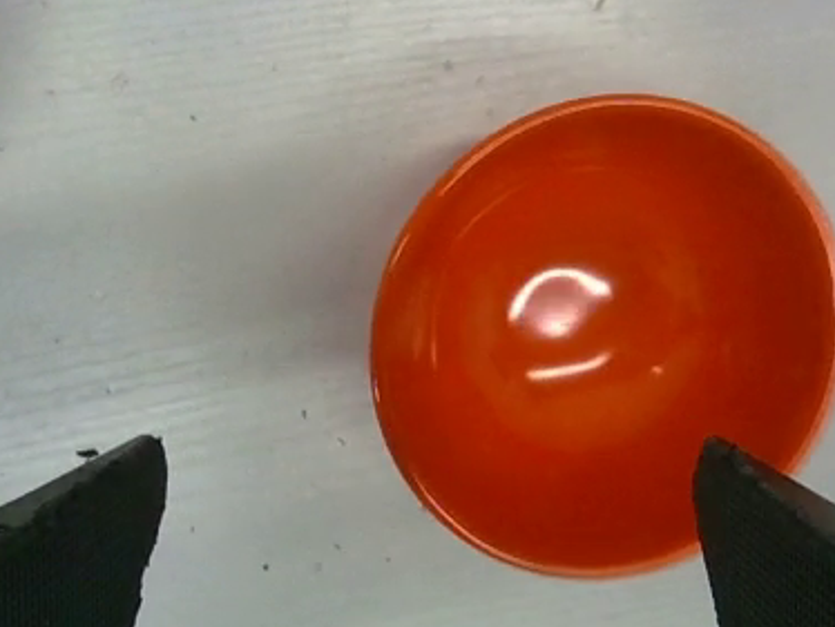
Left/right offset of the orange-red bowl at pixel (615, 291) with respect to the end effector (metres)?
right: 0.047
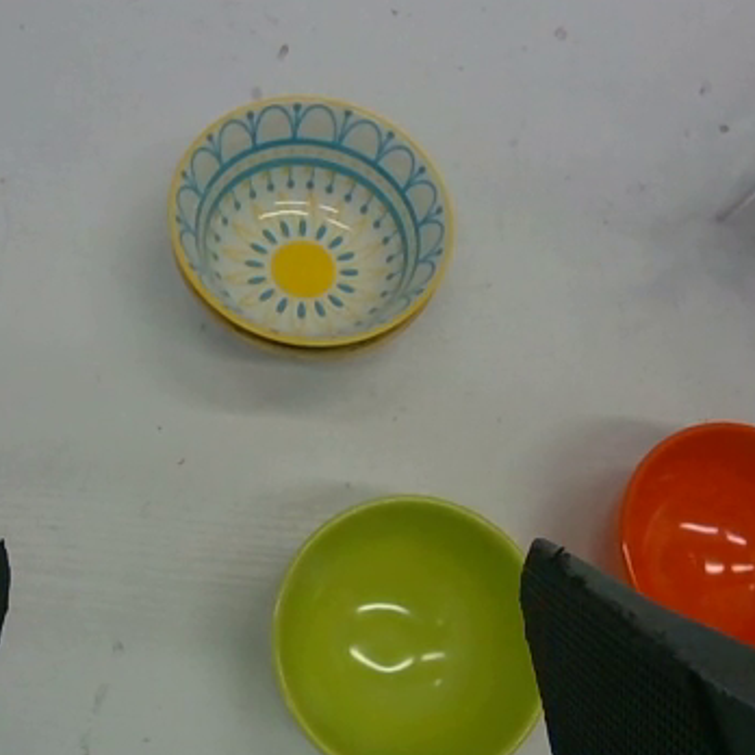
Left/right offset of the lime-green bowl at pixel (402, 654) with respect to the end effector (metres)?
right: 0.051
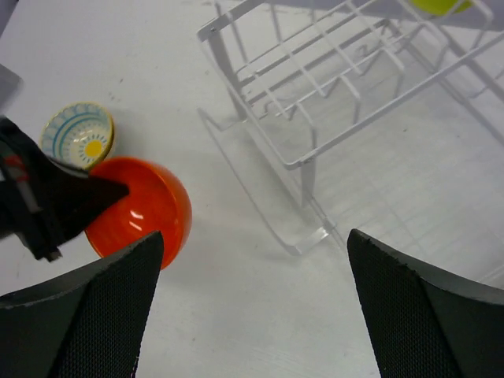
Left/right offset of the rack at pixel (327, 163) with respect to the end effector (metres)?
right: 0.109
